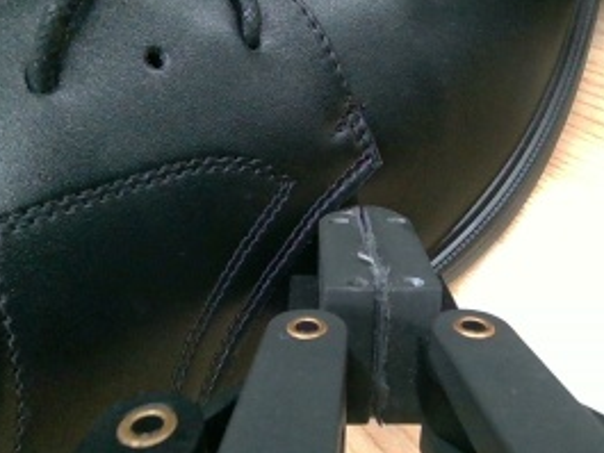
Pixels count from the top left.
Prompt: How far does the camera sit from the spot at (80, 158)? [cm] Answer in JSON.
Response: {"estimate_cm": 7.2}

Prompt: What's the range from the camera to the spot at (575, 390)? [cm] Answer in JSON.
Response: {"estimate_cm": 11.6}

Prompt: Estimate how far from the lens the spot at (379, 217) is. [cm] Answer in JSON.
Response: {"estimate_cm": 9.5}

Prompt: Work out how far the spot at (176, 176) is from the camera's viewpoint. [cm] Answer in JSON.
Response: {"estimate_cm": 7.8}

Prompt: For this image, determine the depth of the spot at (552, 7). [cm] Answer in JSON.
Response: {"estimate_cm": 11.5}

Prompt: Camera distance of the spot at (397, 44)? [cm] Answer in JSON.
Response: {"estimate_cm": 9.2}

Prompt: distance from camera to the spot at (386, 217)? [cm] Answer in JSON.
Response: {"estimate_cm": 9.5}

